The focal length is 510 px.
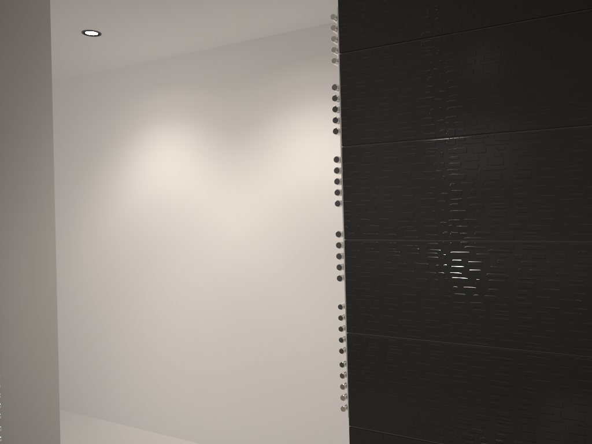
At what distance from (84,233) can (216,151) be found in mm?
1341

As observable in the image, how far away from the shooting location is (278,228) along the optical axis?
302 cm

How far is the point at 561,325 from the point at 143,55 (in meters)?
2.96

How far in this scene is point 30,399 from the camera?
1886mm

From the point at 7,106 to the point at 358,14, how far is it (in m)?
1.28

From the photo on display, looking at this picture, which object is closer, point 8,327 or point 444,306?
point 444,306

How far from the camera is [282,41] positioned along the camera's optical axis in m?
3.00

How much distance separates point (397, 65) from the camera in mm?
1459

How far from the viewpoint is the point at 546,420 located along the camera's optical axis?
1.28m

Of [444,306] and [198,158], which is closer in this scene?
[444,306]

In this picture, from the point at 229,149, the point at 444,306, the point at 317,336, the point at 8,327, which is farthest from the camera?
the point at 229,149

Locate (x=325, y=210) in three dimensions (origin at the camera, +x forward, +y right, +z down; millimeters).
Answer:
(2880, 167, 28)

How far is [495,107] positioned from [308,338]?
195 centimetres

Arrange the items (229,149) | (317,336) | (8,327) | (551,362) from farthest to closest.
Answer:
(229,149)
(317,336)
(8,327)
(551,362)

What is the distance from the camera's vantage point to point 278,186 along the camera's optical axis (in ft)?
9.92

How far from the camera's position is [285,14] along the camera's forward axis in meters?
2.71

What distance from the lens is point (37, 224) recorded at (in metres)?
1.93

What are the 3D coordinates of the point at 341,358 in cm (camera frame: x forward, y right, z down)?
(284, 25, 85)

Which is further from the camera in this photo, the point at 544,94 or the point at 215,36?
the point at 215,36

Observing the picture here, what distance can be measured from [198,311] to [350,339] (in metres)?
1.97

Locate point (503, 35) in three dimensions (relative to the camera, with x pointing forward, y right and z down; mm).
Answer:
(1325, 538, -439)

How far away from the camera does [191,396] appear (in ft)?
11.0

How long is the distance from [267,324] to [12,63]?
6.31ft
